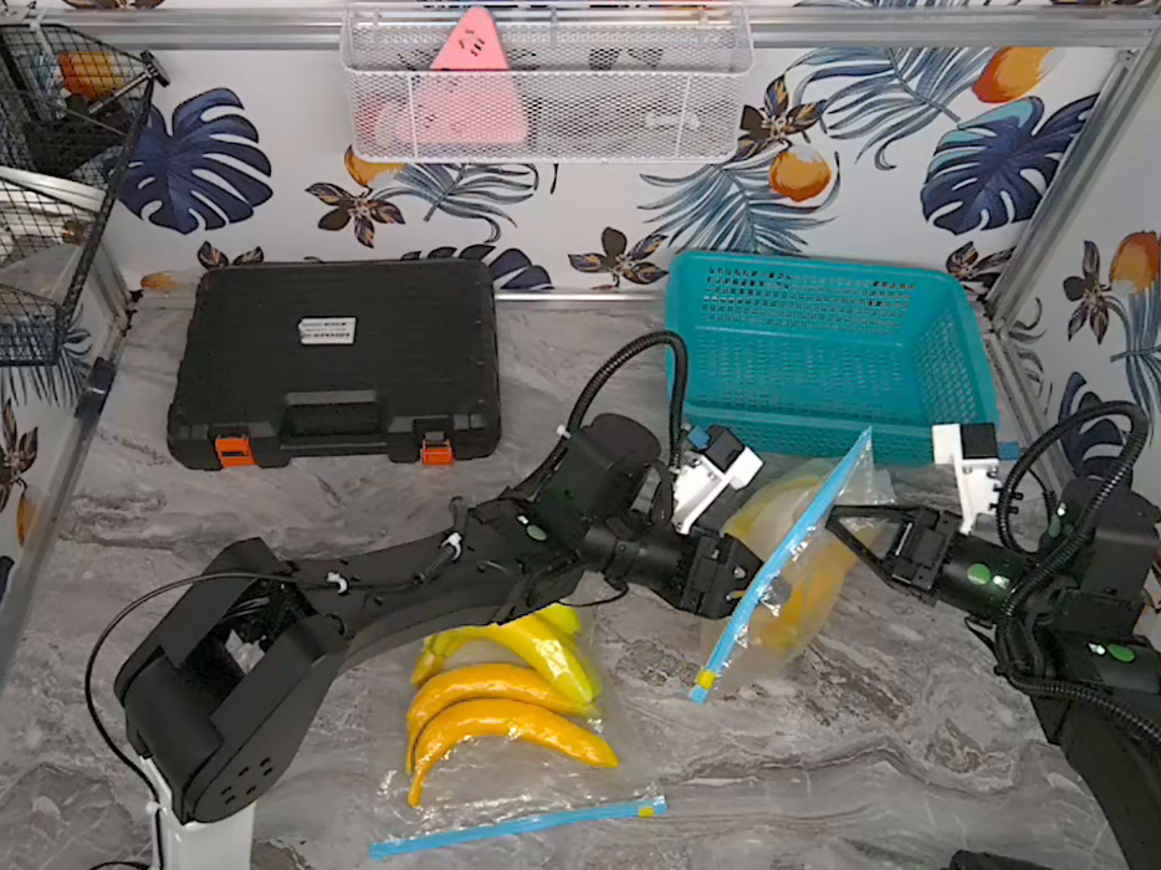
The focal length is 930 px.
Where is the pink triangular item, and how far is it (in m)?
(470, 86), 0.939 m
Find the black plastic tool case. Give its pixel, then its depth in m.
(281, 344), 1.101 m
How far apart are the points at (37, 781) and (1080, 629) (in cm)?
87.7
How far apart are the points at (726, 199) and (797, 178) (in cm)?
8.7
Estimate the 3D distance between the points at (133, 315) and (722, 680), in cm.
92.9
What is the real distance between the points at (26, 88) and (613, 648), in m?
0.852
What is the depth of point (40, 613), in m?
0.974
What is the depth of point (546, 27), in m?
0.932
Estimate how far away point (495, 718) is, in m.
0.856
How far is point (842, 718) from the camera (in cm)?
88.9
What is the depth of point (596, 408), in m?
1.128
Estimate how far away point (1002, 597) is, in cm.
67.7
